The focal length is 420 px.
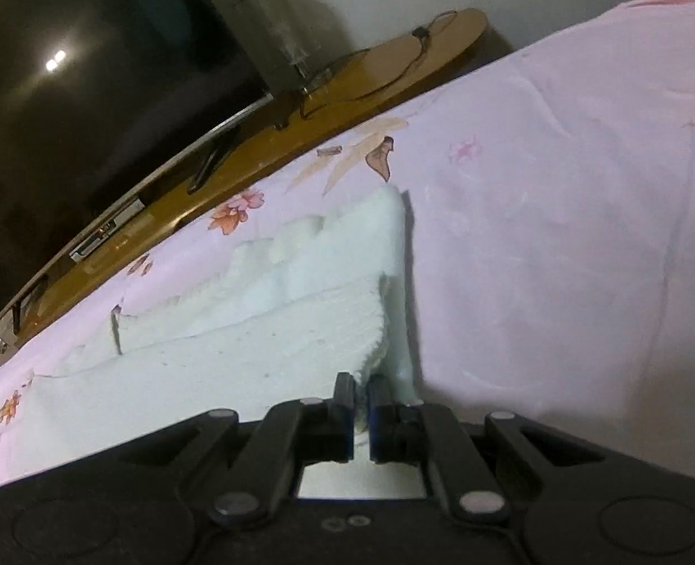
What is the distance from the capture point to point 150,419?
21.7 centimetres

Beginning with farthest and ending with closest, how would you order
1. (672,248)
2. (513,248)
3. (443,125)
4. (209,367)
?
(443,125), (209,367), (513,248), (672,248)

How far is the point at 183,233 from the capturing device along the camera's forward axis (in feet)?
1.374

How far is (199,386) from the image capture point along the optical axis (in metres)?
0.213

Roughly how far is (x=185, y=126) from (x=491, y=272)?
0.781 metres

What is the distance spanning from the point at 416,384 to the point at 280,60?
2.844 feet

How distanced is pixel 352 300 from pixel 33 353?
0.524m

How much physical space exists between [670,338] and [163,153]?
2.978 feet

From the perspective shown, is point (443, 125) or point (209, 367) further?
point (443, 125)

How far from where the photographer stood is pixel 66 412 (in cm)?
29.1

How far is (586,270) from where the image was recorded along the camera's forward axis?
16.6 centimetres

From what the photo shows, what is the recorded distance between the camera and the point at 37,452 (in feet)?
0.937

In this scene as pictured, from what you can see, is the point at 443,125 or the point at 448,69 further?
the point at 448,69

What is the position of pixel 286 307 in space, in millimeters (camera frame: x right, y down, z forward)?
(-32, 13, 218)

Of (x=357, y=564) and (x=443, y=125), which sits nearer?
(x=357, y=564)

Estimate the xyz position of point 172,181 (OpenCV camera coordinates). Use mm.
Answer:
(-398, -229, 871)

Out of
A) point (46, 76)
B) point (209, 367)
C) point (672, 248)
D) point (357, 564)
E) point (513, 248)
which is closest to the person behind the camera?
point (357, 564)

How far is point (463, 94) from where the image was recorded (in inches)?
13.54

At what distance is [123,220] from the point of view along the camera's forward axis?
894 mm

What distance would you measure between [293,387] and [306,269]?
0.093 metres

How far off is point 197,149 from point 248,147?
0.394 feet

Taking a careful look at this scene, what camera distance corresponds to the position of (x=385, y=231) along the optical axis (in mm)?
241

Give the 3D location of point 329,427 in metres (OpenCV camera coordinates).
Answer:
(-0.005, 0.036, 0.101)
